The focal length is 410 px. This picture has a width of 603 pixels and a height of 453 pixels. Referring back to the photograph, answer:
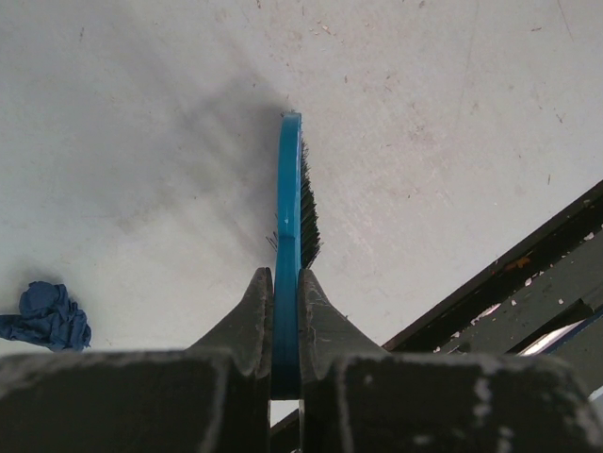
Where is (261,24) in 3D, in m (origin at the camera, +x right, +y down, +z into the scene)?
(-0.022, -0.110, 0.220)

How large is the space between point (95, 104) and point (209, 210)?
8.3cm

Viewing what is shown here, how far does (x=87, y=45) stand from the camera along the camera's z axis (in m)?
0.207

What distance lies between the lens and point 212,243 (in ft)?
0.801

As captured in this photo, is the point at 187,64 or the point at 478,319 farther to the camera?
the point at 478,319

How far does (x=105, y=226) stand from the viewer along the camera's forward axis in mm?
231

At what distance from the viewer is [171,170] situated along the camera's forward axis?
0.230m

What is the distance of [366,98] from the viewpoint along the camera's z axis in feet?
0.786

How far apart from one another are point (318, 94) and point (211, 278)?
5.03 inches

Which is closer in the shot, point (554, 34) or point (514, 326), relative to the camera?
point (554, 34)

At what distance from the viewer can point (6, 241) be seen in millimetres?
223

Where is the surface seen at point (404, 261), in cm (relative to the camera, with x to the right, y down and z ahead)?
(6.8, 2.3, 27.0)

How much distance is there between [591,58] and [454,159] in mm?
108

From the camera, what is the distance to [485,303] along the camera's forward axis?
0.289m

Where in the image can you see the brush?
(297, 198)

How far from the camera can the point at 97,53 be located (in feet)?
0.686

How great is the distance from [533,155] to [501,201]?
0.118 ft

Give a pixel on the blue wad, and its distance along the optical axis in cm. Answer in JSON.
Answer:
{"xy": [42, 316], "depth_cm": 22.2}

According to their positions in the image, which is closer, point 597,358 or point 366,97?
point 366,97
